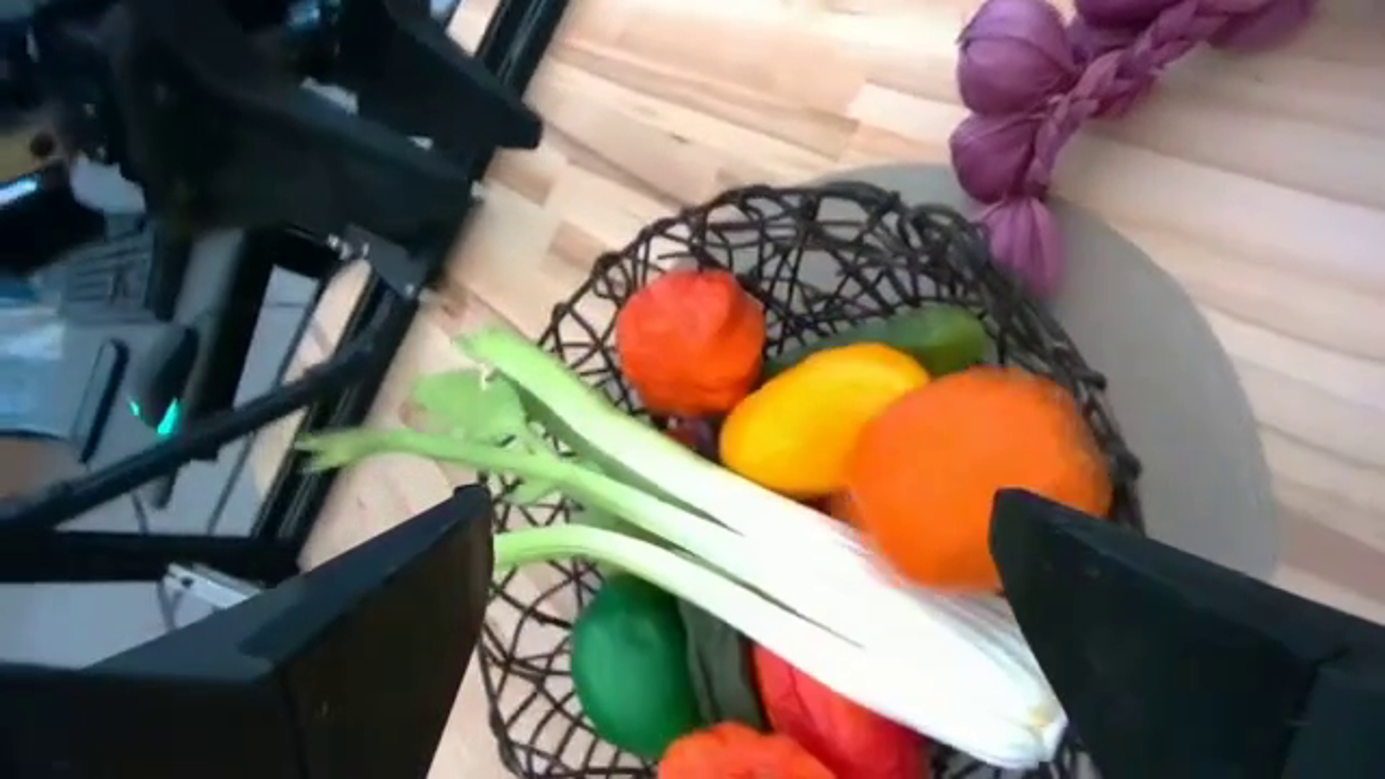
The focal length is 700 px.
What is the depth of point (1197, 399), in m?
0.29
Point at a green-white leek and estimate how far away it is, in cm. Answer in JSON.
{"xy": [920, 652], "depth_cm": 24.5}
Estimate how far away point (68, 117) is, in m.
0.16
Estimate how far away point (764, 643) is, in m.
0.28
